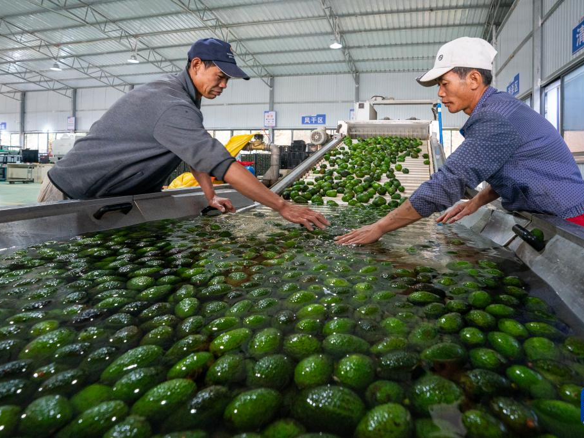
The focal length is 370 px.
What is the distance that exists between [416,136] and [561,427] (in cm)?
971

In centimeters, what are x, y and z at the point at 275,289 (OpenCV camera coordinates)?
(-8, 33, 173)

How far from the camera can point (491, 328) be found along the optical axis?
130cm

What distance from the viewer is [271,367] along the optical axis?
40.3 inches

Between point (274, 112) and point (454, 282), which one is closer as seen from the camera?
point (454, 282)

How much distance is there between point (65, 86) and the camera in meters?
30.5

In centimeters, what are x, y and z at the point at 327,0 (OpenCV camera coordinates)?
(149, -912, 1533)

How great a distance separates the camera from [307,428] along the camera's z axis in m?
0.82

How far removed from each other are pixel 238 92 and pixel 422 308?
86.8 feet

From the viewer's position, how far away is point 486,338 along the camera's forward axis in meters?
1.22

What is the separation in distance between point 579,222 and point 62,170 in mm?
3851

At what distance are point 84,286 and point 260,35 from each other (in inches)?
797

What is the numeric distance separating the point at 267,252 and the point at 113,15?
793 inches

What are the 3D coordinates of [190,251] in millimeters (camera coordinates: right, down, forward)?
(-676, 215, 2483)

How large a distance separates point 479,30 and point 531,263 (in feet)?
63.4

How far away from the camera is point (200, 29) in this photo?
60.9 feet

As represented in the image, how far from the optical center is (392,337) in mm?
1197

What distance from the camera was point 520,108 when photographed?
7.11 feet

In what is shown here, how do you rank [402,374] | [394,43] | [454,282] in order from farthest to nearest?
[394,43]
[454,282]
[402,374]

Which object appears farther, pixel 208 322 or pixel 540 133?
pixel 540 133

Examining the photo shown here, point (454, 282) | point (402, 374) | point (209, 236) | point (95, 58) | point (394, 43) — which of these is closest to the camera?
point (402, 374)

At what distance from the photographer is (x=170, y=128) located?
2.59m

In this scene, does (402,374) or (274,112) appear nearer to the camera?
(402,374)
